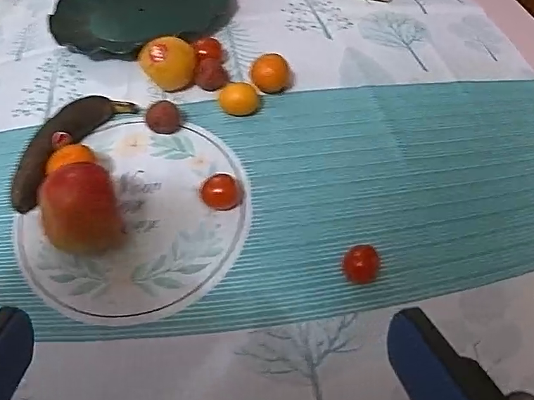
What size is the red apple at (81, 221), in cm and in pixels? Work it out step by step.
Actual span ≈ 6.6 cm
Opposite edges: (69, 164), (89, 254)
Span in pixels = sqrt((89 - 69)^2 + (254 - 164)^2) = 92 px
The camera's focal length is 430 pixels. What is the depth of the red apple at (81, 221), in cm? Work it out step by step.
Distance = focal length * actual span / span in pixels = 430 * 6.6 / 92 = 30.8 cm
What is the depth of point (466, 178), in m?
0.339
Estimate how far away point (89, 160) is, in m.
0.347
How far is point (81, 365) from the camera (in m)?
0.273
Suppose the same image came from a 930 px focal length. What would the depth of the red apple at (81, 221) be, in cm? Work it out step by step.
Distance = focal length * actual span / span in pixels = 930 * 6.6 / 92 = 66.7 cm
